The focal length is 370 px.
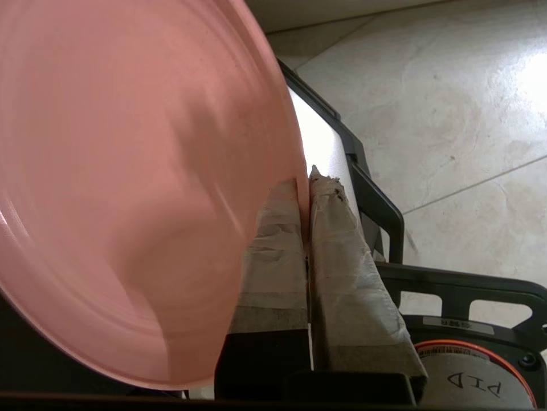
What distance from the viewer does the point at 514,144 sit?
1.903 ft

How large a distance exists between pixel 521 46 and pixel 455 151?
0.177 m

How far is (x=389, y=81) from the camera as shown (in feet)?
2.048

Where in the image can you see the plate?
(96, 188)

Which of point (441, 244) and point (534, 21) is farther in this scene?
point (441, 244)

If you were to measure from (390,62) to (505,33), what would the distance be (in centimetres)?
17.0

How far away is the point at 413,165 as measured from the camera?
2.110 feet

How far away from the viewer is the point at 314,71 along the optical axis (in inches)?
26.18

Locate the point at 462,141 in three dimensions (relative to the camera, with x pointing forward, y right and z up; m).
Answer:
(0.606, 0.317, 0.106)

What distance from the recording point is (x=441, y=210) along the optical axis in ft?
2.116

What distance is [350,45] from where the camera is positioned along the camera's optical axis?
24.88 inches

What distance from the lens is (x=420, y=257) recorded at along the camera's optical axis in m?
0.677

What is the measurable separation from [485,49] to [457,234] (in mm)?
305

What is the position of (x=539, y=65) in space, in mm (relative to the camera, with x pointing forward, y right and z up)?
(544, 401, 210)

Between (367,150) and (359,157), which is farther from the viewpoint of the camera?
(367,150)

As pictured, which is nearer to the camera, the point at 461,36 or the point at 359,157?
the point at 359,157

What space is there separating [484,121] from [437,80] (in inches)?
3.98

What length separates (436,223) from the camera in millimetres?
654
